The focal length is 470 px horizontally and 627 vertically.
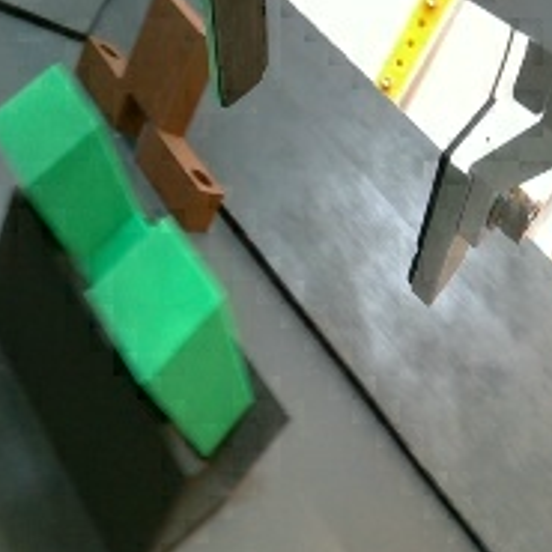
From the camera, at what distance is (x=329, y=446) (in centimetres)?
30.6

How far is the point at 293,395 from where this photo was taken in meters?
0.318

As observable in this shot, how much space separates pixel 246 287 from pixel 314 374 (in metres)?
0.076

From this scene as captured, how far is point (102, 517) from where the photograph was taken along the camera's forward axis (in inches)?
7.08

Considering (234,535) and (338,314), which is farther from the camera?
(338,314)

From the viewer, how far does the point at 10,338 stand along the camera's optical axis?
203 mm

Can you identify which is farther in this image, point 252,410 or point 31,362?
point 252,410

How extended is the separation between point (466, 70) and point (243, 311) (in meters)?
0.358

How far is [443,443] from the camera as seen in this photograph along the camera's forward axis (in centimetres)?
35.5

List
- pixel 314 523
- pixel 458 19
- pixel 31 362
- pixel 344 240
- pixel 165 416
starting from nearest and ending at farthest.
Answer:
pixel 165 416 < pixel 31 362 < pixel 314 523 < pixel 344 240 < pixel 458 19

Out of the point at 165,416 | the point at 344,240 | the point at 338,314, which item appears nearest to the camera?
the point at 165,416

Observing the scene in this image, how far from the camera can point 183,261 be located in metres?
0.148

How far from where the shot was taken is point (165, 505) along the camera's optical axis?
0.162 meters

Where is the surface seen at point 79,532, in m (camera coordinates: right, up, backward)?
(-0.073, -0.071, -0.177)

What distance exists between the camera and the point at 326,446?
0.304m

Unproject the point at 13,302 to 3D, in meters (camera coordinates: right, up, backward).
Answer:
(-0.110, -0.008, -0.200)

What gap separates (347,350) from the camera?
38.1 cm

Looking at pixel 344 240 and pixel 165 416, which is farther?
pixel 344 240

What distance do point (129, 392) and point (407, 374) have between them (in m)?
0.261

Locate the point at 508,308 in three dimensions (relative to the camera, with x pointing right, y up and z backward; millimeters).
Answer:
(202, -21, -397)

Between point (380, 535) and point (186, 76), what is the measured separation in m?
0.287

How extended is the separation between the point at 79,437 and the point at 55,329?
0.033 metres

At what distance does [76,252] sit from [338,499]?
0.590 ft
